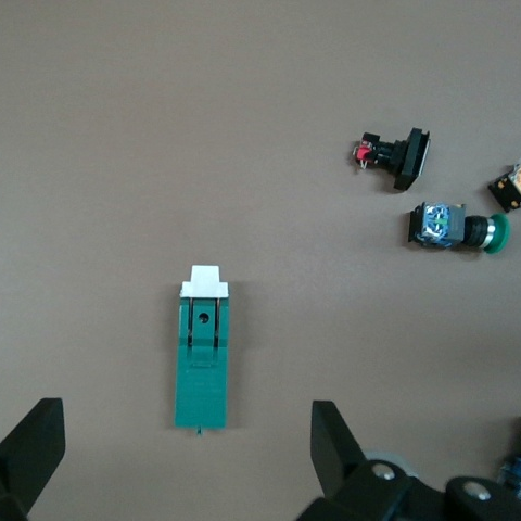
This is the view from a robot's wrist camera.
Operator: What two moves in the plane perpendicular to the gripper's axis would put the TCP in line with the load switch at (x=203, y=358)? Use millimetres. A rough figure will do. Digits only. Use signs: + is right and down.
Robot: [1, 32]
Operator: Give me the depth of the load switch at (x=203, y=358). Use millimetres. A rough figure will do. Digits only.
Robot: 351
